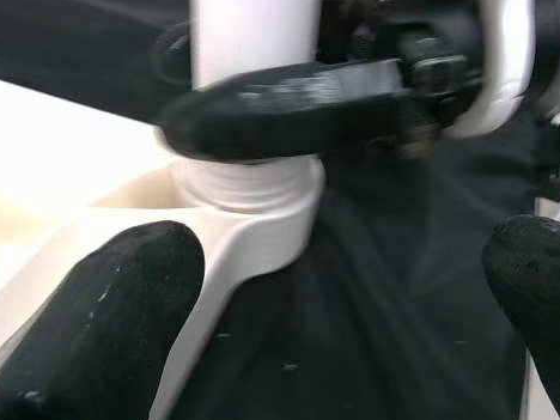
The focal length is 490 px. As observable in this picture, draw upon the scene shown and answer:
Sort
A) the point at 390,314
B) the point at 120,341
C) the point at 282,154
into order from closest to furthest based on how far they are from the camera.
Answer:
1. the point at 120,341
2. the point at 282,154
3. the point at 390,314

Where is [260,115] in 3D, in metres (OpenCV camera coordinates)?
(-0.005, -0.023, 0.121)

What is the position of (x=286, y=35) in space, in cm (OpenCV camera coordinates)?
(0.2, -5.1, 14.2)

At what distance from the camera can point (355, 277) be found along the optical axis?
19.7 centimetres

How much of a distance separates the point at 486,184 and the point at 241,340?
0.485ft

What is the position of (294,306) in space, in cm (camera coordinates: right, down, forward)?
(0.6, 3.7, 18.7)

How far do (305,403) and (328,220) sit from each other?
0.083m

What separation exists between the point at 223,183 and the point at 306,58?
0.160 ft

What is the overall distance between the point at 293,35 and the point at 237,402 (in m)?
0.116

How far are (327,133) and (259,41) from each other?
0.036 m

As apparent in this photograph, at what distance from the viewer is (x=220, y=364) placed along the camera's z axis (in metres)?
0.168

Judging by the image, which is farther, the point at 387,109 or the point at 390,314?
the point at 390,314

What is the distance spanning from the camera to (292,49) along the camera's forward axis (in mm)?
146

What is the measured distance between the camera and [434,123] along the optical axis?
147mm

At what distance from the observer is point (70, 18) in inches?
12.30

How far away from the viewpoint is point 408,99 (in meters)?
0.132

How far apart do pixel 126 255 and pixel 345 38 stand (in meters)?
0.123

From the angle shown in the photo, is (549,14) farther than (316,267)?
No

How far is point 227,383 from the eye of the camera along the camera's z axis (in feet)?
0.536

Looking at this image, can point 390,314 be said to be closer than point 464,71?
No

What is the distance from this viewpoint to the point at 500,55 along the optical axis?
0.466 feet

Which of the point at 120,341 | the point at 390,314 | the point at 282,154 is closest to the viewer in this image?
the point at 120,341

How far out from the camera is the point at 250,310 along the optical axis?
0.184 meters
